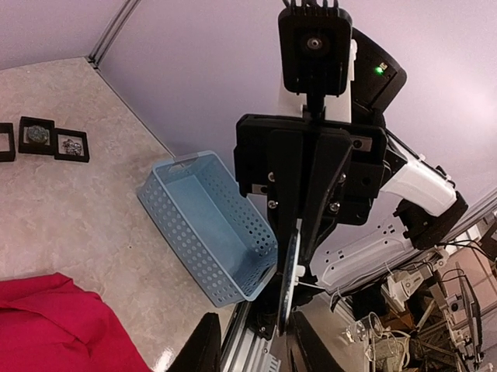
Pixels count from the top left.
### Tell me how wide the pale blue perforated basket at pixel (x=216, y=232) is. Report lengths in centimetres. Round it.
I'd say 29 centimetres.

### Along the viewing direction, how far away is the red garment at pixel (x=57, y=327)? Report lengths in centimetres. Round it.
Depth: 20 centimetres.

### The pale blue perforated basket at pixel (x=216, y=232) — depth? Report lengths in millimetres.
About 597 millimetres.

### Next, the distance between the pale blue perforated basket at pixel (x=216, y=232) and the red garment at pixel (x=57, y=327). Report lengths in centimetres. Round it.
About 41 centimetres apart.

